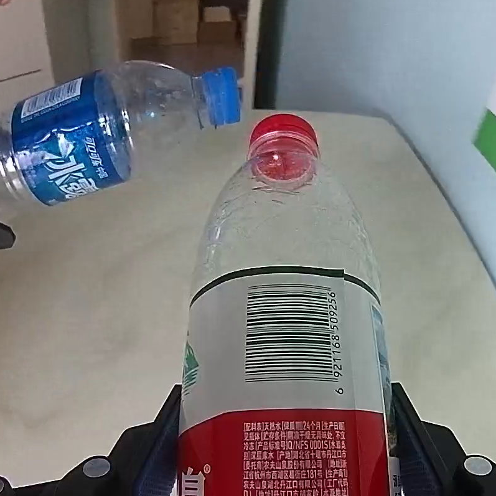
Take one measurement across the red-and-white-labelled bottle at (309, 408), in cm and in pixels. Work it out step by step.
Real size ~ 5.1 cm
Endpoints: (181, 410), (389, 407)
Size in pixels = sqrt((389 - 181)**2 + (410 - 407)**2) = 208 px
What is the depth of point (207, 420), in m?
0.08
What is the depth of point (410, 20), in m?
0.48
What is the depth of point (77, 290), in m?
0.29
